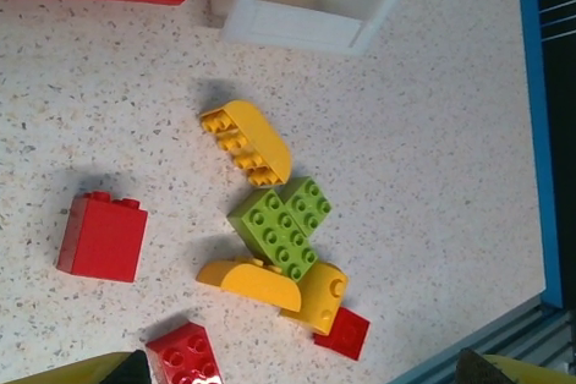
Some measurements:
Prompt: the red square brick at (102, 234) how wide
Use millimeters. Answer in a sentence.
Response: The red square brick at (102, 234) has a width of 41 millimeters.

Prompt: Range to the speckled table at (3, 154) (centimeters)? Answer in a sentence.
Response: From the viewpoint of this photo, the speckled table at (3, 154) is 23.7 centimeters away.

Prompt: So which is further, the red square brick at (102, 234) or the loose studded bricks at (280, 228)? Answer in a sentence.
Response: Comparing the red square brick at (102, 234) with the loose studded bricks at (280, 228), the object at greater depth is the loose studded bricks.

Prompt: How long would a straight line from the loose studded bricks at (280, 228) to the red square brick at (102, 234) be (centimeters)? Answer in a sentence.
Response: The vector from the loose studded bricks at (280, 228) to the red square brick at (102, 234) has a length of 12.0 centimeters.

